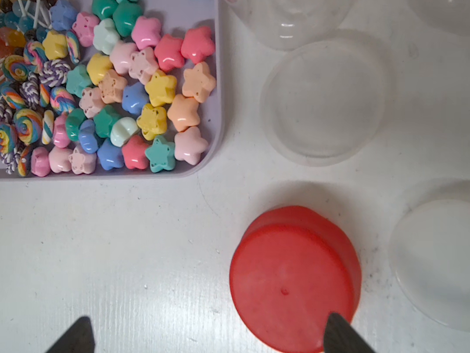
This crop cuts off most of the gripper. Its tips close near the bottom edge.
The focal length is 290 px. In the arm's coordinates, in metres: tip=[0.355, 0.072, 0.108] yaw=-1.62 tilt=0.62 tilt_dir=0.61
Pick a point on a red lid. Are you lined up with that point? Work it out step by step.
Red lid: pixel (295, 269)
Spot straight below the gripper: (255, 269)
Offset right in the picture ≈ 0.021 m
Offset up in the picture ≈ 0.003 m
Picture right, in the arm's axes = (cos(yaw), sin(yaw)) = (cos(-1.62), sin(-1.62)) = (-0.049, -0.999)
Picture up, in the arm's axes = (-sin(yaw), cos(yaw)) = (0.999, -0.049)
Move = offset right × picture right + offset up × picture up = 0.021 × (-0.049, -0.999) + 0.003 × (0.999, -0.049) = (0.002, -0.021) m
New position = tip + move = (0.355, 0.072) + (0.002, -0.021) = (0.357, 0.051) m
Distance to move = √(0.002² + (-0.021)²) = 0.021 m
Lined up (within 0.02 m)? 0.021 ≥ 0.02, so no
